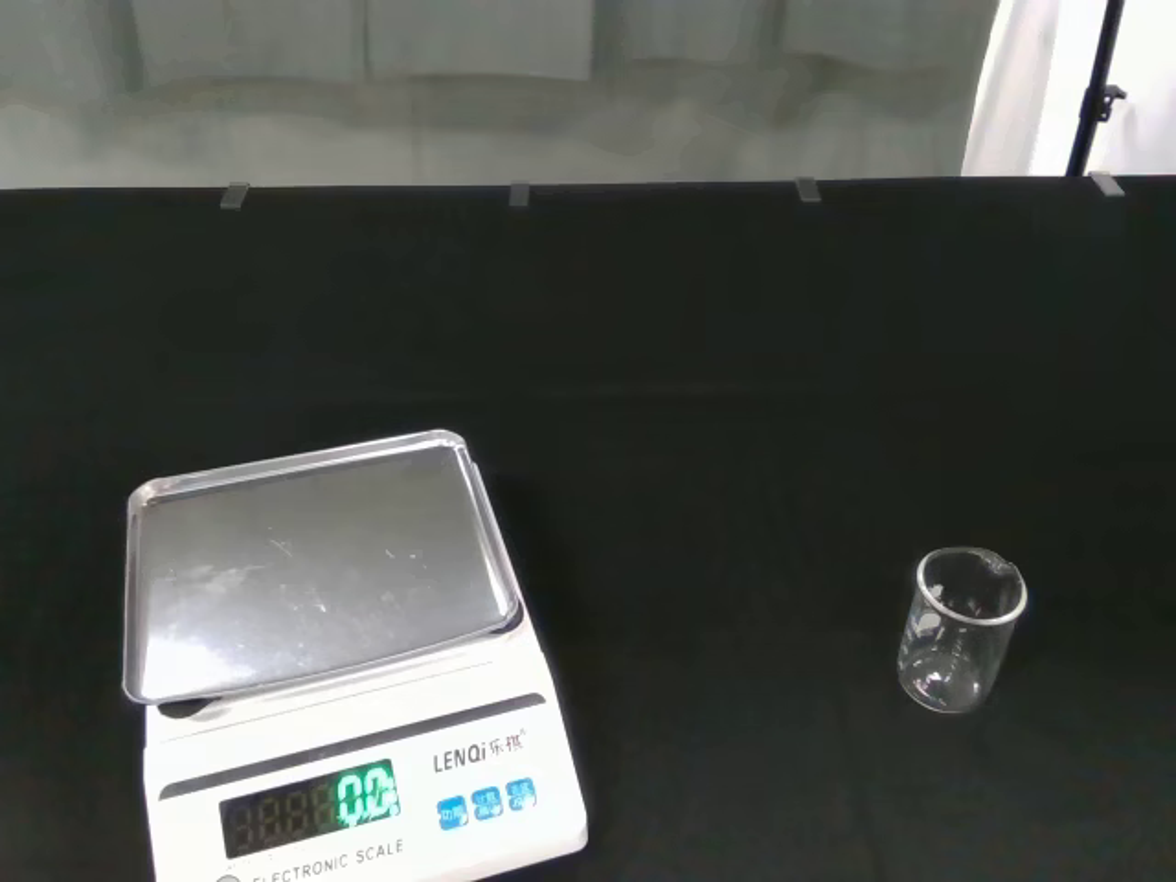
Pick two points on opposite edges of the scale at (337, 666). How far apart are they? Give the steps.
Real size ≈ 18.6 cm
Edges: (146, 708), (537, 640)
Size in the image = √((537 − 146)² + (708 − 640)²) = 397 px
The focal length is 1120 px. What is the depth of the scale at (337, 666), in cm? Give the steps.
Depth = focal length × real size / size in the image = 1120 × 18.6 / 397 = 52.5 cm
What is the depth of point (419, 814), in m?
0.52
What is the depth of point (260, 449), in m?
0.76
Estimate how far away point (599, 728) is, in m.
0.59
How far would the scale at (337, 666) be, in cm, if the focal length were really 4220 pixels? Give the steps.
Depth = focal length × real size / size in the image = 4220 × 18.6 / 397 = 197.7 cm
